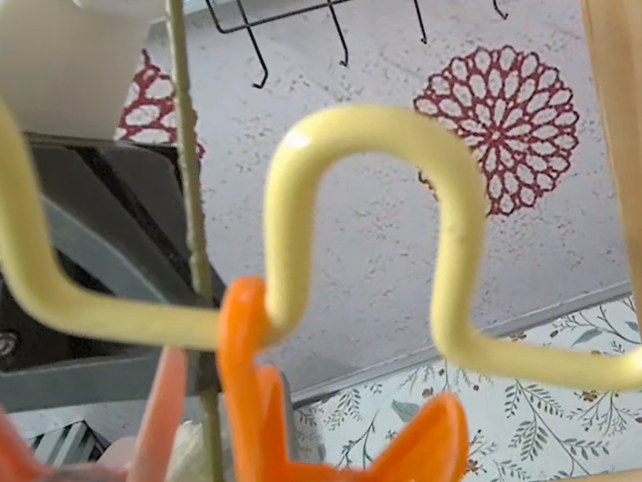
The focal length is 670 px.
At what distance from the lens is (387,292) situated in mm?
725

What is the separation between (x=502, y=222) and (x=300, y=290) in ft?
2.035

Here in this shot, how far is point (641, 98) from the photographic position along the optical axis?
25.9 centimetres

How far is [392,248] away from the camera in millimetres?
701

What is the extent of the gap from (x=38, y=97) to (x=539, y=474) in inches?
17.15

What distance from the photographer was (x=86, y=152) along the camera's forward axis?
0.197m

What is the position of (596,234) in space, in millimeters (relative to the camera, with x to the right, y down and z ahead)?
(296, -6, 674)

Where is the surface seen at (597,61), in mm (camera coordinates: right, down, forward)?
(115, -70, 257)

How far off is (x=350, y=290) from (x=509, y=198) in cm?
19.0

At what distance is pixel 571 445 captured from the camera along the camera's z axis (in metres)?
0.516

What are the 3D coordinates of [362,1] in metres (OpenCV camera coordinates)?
(0.039, -0.194, 0.578)

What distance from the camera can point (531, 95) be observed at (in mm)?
607

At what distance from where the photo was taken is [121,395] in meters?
0.192

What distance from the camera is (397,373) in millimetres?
679

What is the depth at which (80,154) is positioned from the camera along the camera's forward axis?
0.644ft
